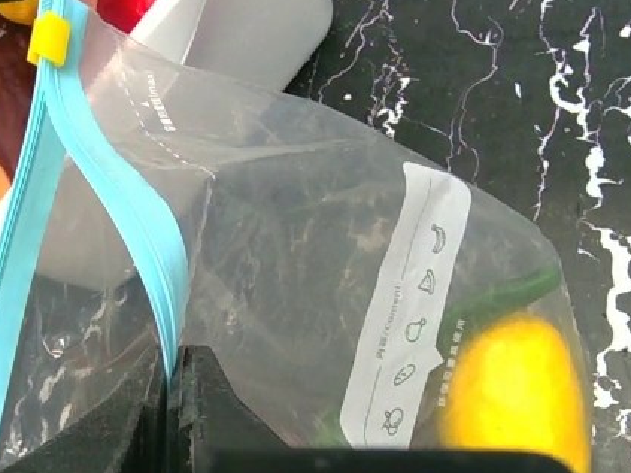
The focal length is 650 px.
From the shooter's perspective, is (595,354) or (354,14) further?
(354,14)

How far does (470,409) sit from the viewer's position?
0.885 ft

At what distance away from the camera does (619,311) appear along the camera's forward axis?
1.109ft

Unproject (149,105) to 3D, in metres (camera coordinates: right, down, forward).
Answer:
(-0.054, -0.043, 0.207)

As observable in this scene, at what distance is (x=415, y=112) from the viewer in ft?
1.37

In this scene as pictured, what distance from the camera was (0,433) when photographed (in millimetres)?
191

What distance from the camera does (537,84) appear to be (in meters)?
0.40

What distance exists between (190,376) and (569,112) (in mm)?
324

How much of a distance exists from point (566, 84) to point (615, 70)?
0.02 m

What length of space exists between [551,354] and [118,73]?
0.20 metres

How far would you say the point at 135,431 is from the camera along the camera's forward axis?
3.48 inches

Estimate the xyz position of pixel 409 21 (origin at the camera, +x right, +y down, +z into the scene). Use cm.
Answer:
(5.8, -13.8, 44.2)

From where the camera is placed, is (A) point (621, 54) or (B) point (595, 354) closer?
(B) point (595, 354)

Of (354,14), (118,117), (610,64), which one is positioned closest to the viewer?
(118,117)

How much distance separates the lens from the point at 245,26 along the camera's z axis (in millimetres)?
375

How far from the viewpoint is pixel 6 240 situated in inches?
7.37

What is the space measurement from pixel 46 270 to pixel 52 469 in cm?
13.3

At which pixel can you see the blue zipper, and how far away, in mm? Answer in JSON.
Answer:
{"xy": [66, 99], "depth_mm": 174}
